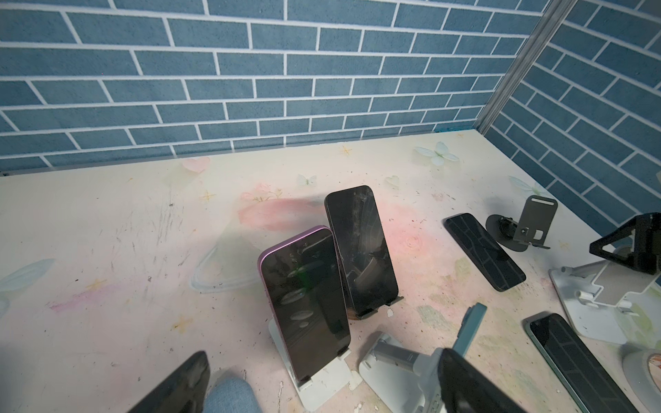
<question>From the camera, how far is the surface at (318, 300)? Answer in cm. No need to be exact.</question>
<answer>22 centimeters, roughly.</answer>
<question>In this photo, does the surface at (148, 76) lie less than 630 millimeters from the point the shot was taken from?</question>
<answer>yes</answer>
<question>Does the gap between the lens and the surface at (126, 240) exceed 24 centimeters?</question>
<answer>yes</answer>
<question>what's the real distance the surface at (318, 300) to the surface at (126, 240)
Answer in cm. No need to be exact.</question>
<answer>Best guess: 34 centimeters.</answer>
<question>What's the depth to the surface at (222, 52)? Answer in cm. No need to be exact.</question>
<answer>The camera is 41 centimeters from the surface at (222, 52).</answer>
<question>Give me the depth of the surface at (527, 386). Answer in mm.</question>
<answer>311 millimeters from the camera.</answer>
